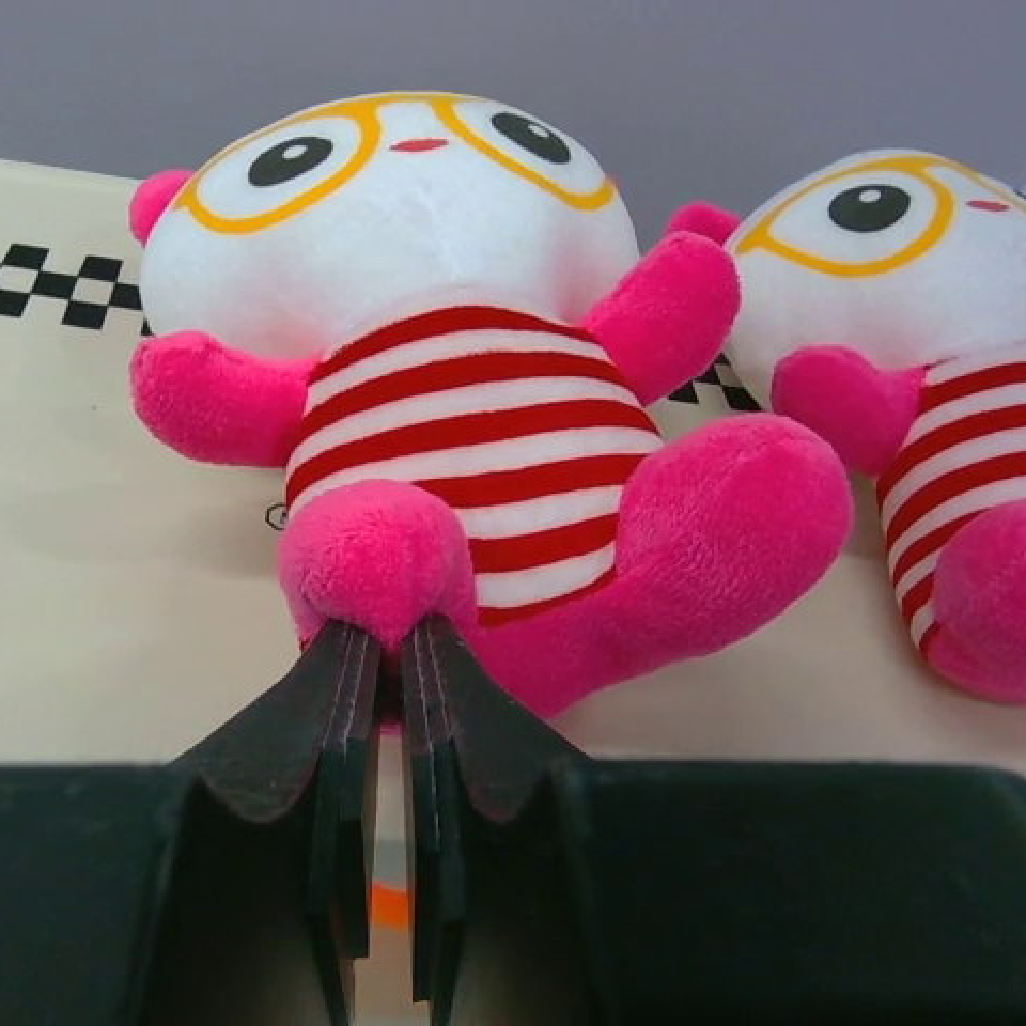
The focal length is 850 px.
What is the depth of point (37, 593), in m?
0.20
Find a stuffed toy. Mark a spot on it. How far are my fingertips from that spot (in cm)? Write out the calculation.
Where the fingertips would meet: pixel (376, 616), depth ≈ 14.9 cm
Stuffed toy: pixel (409, 311), depth ≈ 17.7 cm
Forward = object depth - fingertip depth = 17.7 - 14.9 = 2.8 cm
Right of the fingertips ≈ 0.6 cm
Down from the fingertips ≈ -6.1 cm
Total distance = √(forward² + right² + down²) = √(2.8² + 0.6² + (-6.1)²) = 6.7 cm
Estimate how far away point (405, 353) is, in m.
0.17
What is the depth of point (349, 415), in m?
0.17
